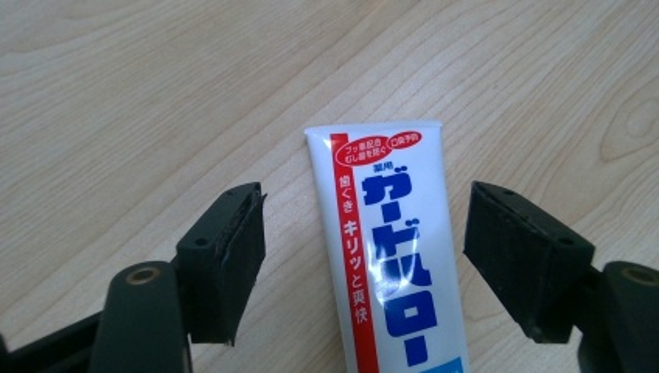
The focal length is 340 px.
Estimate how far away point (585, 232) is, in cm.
15.0
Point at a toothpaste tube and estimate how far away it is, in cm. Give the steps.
Position in the image: (378, 167)
Endpoints: (330, 256), (451, 242)
Size in pixels = √((451 − 330)² + (256 − 242)²) = 122 px
Physical size ≈ 4.8 cm
Depth = focal length × physical size / size in pixels = 340 × 4.8 / 122 = 13.4 cm
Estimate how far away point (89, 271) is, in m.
0.143
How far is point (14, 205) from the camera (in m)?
0.148
